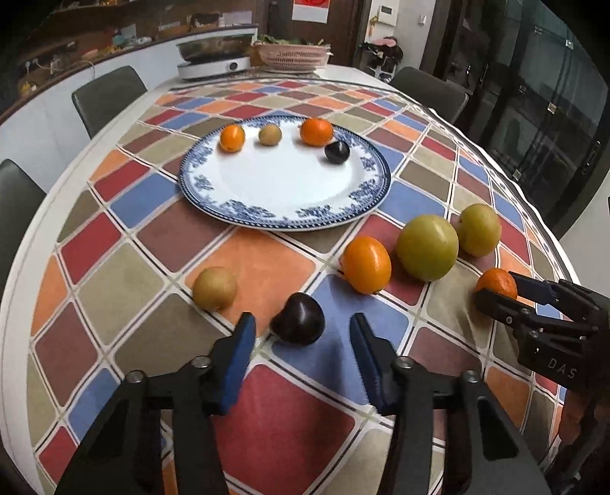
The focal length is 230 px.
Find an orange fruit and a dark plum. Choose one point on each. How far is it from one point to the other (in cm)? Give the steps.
Orange fruit: pixel (367, 265), depth ≈ 13.6 cm
Dark plum: pixel (297, 324), depth ≈ 11.6 cm
Offset across the image ≈ 5.0 cm
Depth offset = 13.6 - 11.6 = 2.0 cm
Total distance = √(offset across the image² + depth offset²) = √(5.0² + 2.0²) = 5.4 cm
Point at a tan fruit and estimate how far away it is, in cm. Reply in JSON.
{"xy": [214, 288], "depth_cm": 12.3}
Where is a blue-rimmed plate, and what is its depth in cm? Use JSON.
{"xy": [214, 198], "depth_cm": 18.0}
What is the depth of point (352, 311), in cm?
14.6
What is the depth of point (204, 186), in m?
0.189
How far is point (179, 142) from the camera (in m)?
0.260
